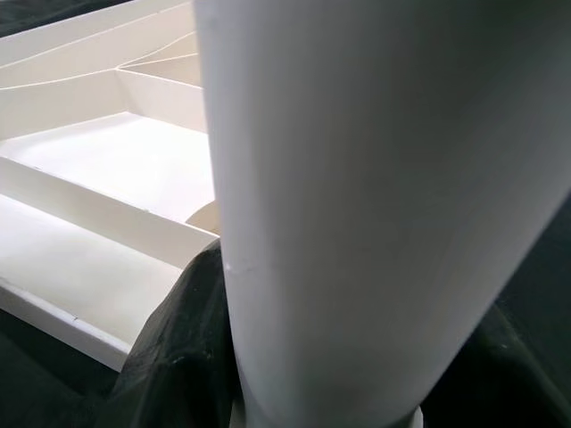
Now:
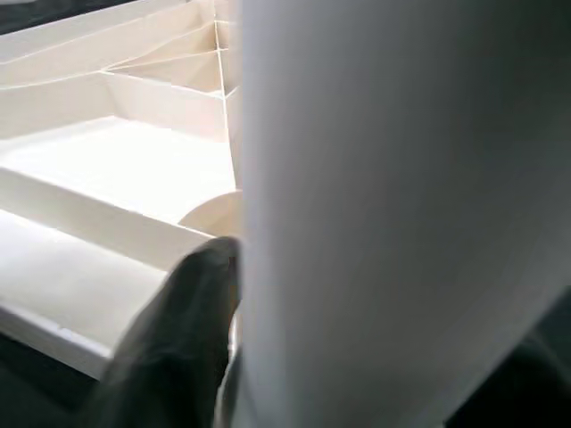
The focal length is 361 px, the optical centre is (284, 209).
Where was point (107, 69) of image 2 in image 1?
[122, 67]
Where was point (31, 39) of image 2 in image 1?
[50, 34]
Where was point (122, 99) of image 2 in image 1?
[136, 96]
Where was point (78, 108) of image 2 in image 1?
[93, 104]
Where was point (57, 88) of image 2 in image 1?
[74, 85]
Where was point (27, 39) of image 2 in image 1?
[45, 34]
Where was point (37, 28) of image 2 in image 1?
[55, 24]
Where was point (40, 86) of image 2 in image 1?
[58, 83]
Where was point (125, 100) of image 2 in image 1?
[139, 97]
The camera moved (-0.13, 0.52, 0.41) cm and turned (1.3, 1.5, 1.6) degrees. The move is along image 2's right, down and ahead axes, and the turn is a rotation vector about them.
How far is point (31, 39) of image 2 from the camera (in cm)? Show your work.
Same point in image 1: (50, 34)
Lens distortion: small
With the camera's turn undone = (50, 34) rotated by (-1.3, -1.5, -1.6) degrees = (34, 48)
Shift in y = 48 - 39 = 9 px, too small to triangulate
Estimated depth ~ 29.4 cm
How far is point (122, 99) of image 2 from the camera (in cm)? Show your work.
Same point in image 1: (136, 96)
Lens distortion: small
With the camera's turn undone = (136, 96) rotated by (-1.3, -1.5, -1.6) degrees = (123, 108)
Shift in y = 108 - 99 = 9 px, too small to triangulate
Estimated depth ~ 25.1 cm
